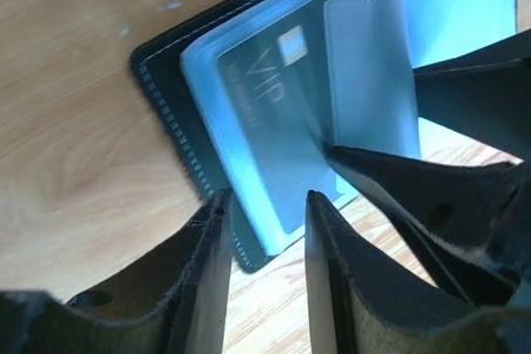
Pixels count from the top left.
Check the distance from my fingertips to the card holder at pixel (368, 10).
a. 7cm
b. 4cm
a

